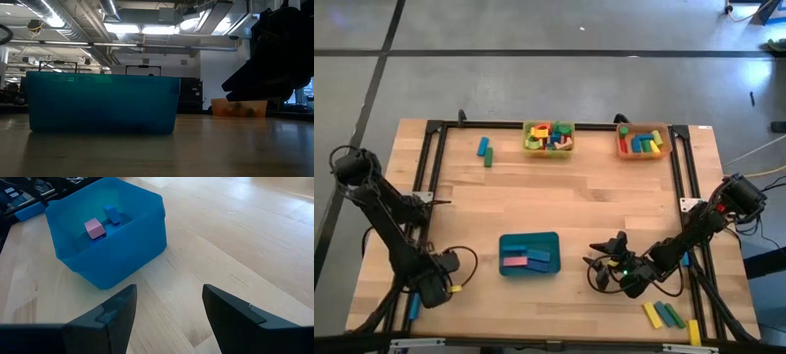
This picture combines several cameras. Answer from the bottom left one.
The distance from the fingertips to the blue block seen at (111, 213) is 202 millimetres.
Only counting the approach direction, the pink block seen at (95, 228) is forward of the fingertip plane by 163 millimetres.
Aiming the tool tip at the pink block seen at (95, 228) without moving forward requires 112 millimetres left and 23 millimetres up.
